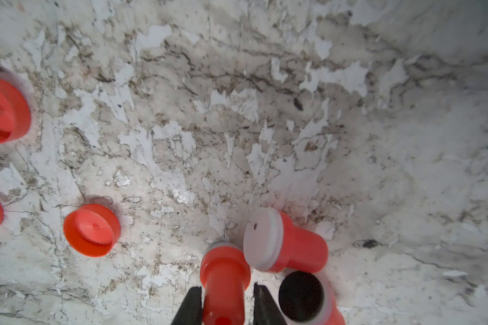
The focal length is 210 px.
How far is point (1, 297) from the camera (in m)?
0.14
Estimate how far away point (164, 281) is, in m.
0.13
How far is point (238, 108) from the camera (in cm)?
9.2
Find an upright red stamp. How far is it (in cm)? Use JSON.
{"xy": [222, 306], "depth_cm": 7.9}
